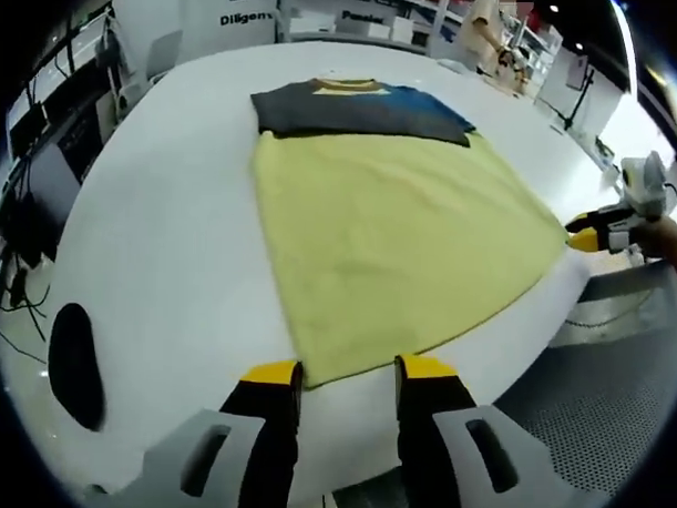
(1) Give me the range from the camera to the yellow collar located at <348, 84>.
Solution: approx. 13.5 inches
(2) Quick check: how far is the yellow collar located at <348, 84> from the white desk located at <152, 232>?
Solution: approx. 15.1 inches
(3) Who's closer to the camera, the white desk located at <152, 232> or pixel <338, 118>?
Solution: the white desk located at <152, 232>
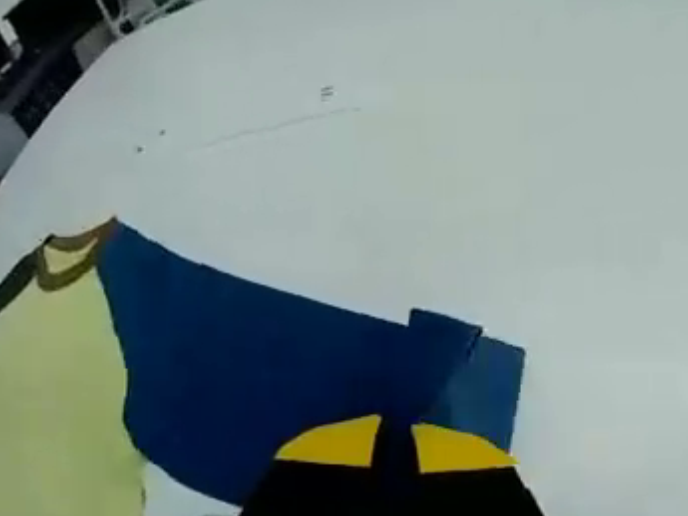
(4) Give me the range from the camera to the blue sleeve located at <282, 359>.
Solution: approx. 8.8 inches
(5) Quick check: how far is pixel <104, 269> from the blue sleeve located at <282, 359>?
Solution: approx. 7.9 inches
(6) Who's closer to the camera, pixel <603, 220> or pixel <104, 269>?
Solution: pixel <603, 220>
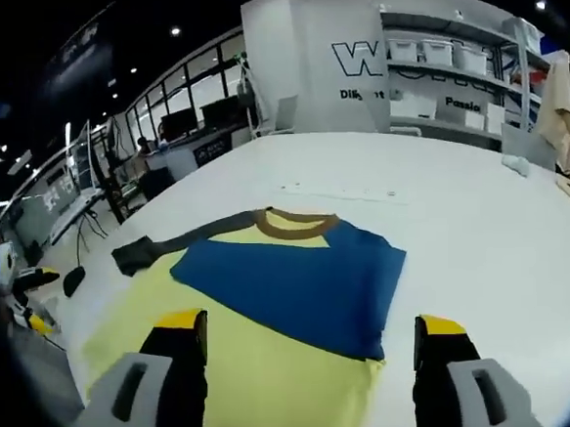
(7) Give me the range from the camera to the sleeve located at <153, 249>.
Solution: approx. 12.3 inches
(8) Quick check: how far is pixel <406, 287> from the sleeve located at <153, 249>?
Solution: approx. 15.4 inches
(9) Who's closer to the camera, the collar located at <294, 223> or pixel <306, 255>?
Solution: pixel <306, 255>
